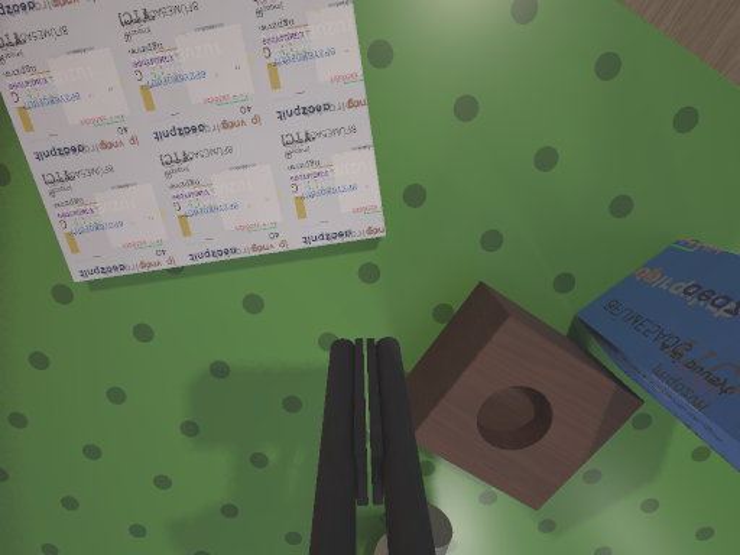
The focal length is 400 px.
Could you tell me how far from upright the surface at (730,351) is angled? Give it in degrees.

0

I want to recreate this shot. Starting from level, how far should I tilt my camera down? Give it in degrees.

73

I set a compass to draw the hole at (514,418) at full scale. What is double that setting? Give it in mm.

35

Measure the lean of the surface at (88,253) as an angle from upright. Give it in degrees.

90

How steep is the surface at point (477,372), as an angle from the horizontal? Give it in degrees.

1

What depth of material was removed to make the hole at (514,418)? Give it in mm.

13

